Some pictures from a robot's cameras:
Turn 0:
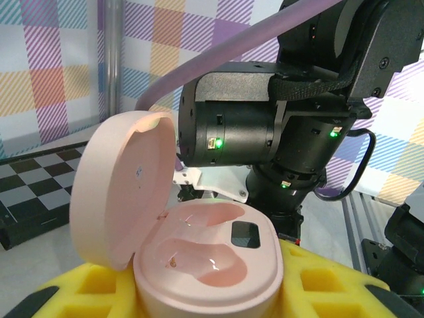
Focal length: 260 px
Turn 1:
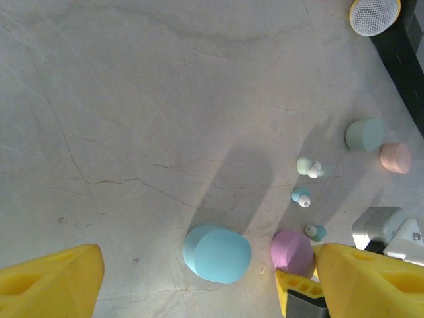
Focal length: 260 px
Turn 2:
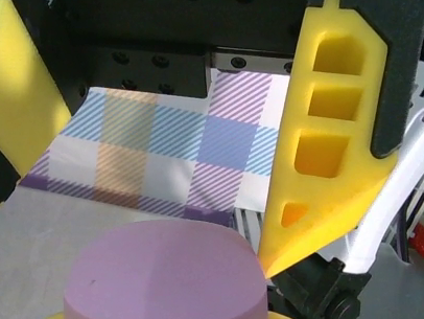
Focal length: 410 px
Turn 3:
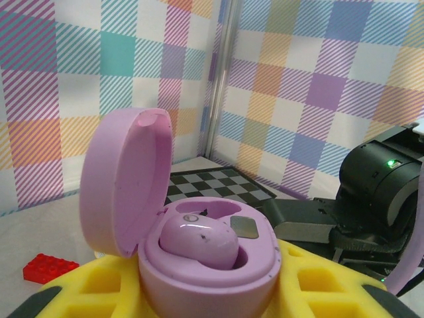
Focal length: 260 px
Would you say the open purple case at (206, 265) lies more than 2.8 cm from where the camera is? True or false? True
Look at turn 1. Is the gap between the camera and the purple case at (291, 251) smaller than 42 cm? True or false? True
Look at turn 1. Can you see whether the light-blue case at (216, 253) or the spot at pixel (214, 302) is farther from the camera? The spot at pixel (214, 302)
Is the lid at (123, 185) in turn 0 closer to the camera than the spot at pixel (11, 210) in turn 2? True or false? True
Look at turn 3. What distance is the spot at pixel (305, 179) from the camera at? About 79.4 cm
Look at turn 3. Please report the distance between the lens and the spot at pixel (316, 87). About 72.5 cm
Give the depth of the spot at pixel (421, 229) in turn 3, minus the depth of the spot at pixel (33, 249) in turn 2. -36.3 cm
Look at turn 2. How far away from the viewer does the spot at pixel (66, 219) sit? About 60.9 cm
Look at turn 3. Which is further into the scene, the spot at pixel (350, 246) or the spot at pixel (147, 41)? The spot at pixel (147, 41)
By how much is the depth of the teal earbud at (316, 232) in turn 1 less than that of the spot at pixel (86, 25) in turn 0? 37.5 cm
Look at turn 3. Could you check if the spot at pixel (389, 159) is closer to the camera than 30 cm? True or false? True
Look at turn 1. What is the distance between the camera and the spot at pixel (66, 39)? About 15.9 cm
